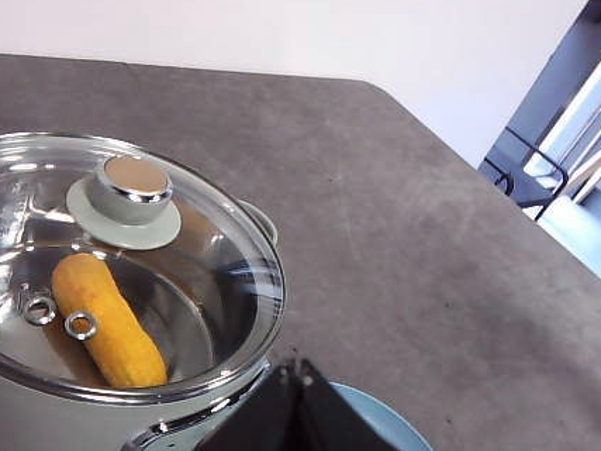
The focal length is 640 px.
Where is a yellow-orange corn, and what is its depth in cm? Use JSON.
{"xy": [109, 322], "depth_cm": 43.1}
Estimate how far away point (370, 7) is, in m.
1.113
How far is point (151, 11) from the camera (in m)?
0.877
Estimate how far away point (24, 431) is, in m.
0.336
